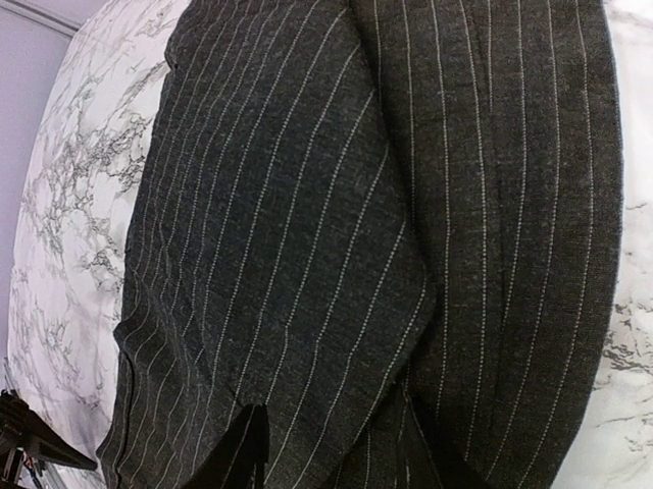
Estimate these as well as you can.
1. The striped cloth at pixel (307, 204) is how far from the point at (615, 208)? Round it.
Approximately 0.10 metres.
